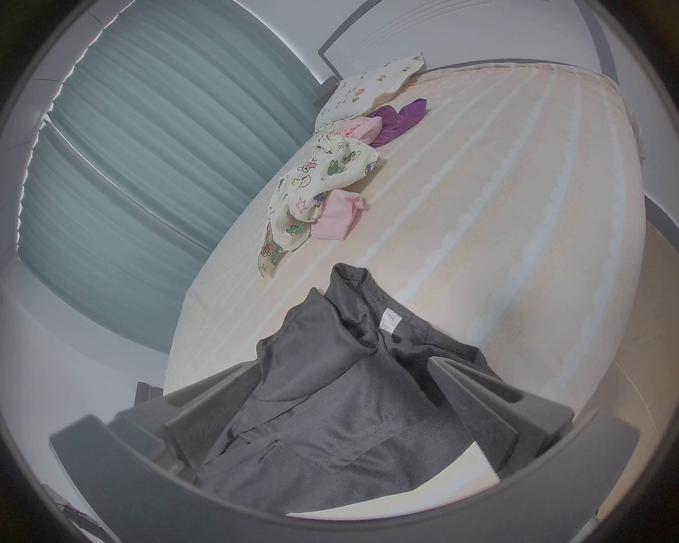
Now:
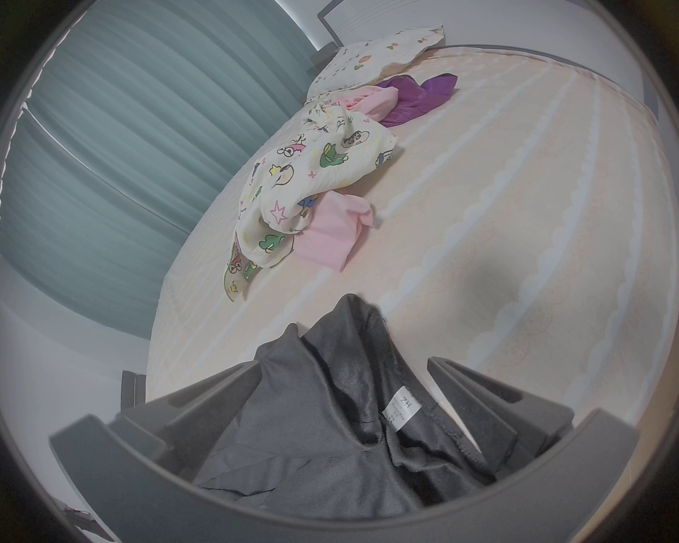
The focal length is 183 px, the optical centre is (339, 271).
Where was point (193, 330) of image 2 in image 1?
[222, 316]
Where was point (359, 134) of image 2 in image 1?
[354, 153]
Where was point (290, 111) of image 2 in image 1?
[300, 141]
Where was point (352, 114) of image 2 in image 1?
[349, 140]
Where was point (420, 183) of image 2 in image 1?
[395, 179]
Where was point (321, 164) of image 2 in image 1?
[328, 173]
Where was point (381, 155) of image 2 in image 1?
[368, 165]
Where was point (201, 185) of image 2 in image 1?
[222, 208]
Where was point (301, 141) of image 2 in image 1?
[314, 161]
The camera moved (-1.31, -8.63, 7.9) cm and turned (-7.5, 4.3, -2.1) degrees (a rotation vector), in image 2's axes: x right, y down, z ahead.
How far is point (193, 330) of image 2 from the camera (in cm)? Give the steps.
Same point in image 1: (222, 316)
Lens distortion: too large to triangulate
Depth ≈ 35.0 cm
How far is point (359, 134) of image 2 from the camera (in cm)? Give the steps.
Same point in image 1: (354, 153)
Lens distortion: too large to triangulate
Depth ≈ 22.4 cm
